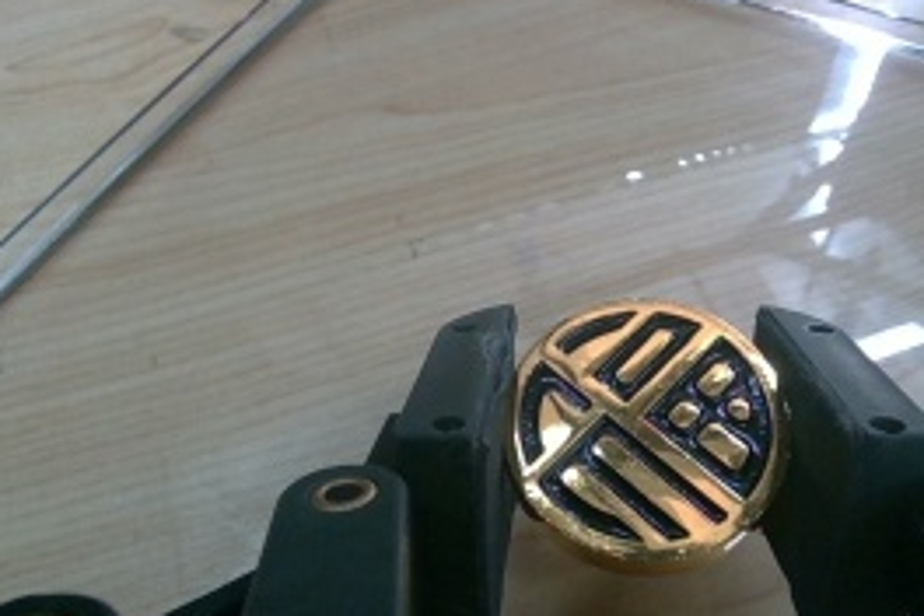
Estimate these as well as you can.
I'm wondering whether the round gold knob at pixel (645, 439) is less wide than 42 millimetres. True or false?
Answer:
True
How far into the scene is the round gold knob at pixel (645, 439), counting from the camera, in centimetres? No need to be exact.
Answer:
I'd estimate 7 centimetres.
